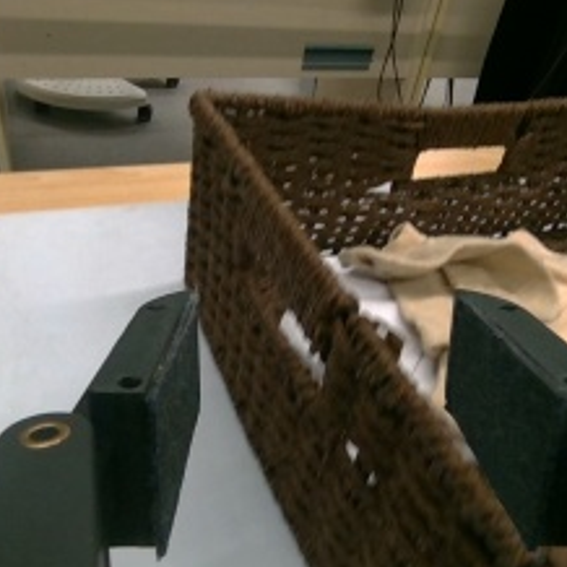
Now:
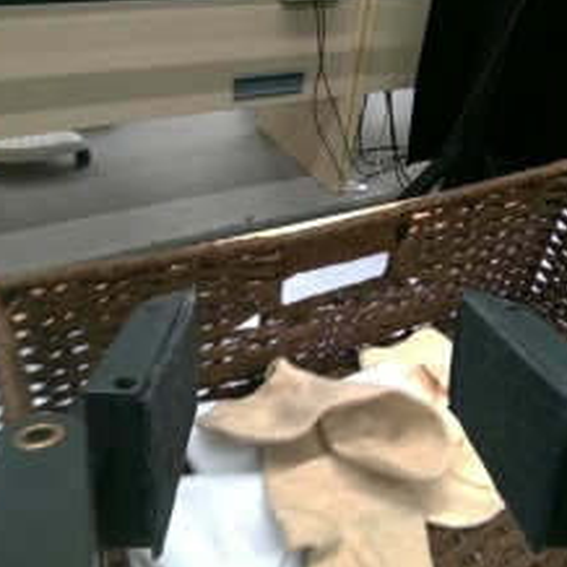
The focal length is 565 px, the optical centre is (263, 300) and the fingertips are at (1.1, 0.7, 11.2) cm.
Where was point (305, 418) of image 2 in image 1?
[439, 255]
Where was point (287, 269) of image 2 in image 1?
[425, 141]
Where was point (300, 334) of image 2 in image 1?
[422, 208]
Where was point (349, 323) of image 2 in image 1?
[462, 209]
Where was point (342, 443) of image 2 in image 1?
[465, 285]
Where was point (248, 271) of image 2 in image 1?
[394, 135]
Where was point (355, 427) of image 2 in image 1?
[476, 277]
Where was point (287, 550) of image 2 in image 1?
[422, 351]
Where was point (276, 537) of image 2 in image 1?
[414, 342]
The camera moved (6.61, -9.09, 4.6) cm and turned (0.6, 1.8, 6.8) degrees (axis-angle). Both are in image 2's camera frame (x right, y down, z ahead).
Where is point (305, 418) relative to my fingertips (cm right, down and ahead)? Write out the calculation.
In image 1: (439, 255)
Lens distortion: small
Corrected for the turn = (439, 255) rotated by (-0.6, -1.8, -6.8) degrees = (413, 242)
Parallax in y = 242 - 418 = -176 px
Pixels from centre = 242 - 300 = -58 px
Depth = (focal length · move down - pixels from centre · move ahead) / parallax = (565 · (-9.09) - (-58) · 4.6) / (-176) = (-5135.85 - (-266.8)) / (-176) = -4869.05 / (-176) = 27.7 cm
Right of the camera = (x - centre x) · depth / focal length = (305 - 263) · 27.7 / 565 = 2.1 cm
Down from the camera = (y - centre y) · depth / focal length = (418 - 300) · 27.7 / 565 = 5.8 cm
Offset = (right, down, depth) - fingertips = (2.1, 5.8, 27.7) - (1.1, 0.7, 11.2) = (1.0, 5.1, 16.5) cm
If I closed now, would that point be between the fingertips? no
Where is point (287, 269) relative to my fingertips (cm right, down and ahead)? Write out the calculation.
In image 1: (425, 141)
Lens distortion: small
Corrected for the turn = (425, 141) rotated by (-0.6, -1.8, -6.8) degrees = (386, 132)
Parallax in y = 132 - 269 = -137 px
Pixels from centre = 132 - 300 = -168 px
Depth = (focal length · move down - pixels from centre · move ahead) / parallax = (565 · (-9.09) - (-168) · 4.6) / (-137) = (-5135.85 - (-772.8)) / (-137) = -4363.05 / (-137) = 31.8 cm
Right of the camera = (x - centre x) · depth / focal length = (287 - 263) · 31.8 / 565 = 1.4 cm
Down from the camera = (y - centre y) · depth / focal length = (269 - 300) · 31.8 / 565 = -1.7 cm
Offset = (right, down, depth) - fingertips = (1.4, -1.7, 31.8) - (1.1, 0.7, 11.2) = (0.3, -2.4, 20.6) cm
If I closed now, would that point be between the fingertips? no
